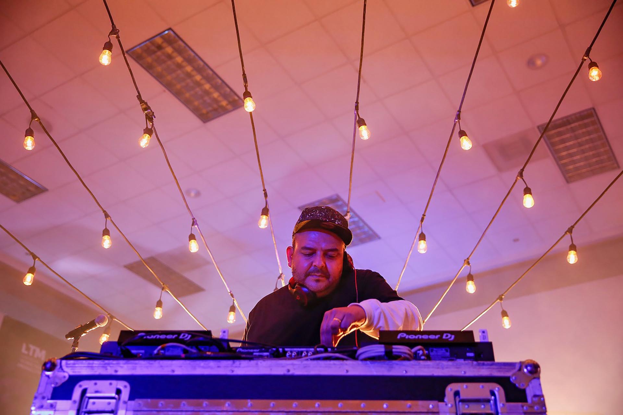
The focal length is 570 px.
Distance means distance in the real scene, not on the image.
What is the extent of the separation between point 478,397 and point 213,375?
21.5 inches

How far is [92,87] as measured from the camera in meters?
5.90

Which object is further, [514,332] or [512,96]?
[514,332]

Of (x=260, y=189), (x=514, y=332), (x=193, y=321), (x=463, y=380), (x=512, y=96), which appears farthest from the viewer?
(x=193, y=321)

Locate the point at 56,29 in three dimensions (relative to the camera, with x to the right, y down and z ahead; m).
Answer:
(-2.38, -1.67, 5.31)

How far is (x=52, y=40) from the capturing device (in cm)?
541

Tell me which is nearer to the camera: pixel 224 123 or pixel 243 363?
pixel 243 363

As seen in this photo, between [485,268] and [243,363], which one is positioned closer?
[243,363]

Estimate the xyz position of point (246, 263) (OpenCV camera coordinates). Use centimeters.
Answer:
(-106, 91, 919)

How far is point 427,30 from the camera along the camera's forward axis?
17.6 ft

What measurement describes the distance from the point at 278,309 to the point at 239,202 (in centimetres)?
575

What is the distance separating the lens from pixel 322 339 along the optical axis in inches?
58.4

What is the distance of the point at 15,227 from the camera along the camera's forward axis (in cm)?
833

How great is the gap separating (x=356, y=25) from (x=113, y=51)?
7.68ft

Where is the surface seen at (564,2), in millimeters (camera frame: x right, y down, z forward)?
(2282, -1856, 5129)

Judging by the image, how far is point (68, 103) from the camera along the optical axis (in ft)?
20.0

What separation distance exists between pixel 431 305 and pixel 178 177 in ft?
16.0

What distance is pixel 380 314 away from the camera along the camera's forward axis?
164 cm

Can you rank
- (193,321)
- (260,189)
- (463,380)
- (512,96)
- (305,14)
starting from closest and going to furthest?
(463,380), (305,14), (512,96), (260,189), (193,321)

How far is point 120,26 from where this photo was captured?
5.28m

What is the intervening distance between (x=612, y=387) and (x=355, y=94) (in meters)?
5.53

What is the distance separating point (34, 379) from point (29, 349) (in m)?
0.59

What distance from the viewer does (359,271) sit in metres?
2.18
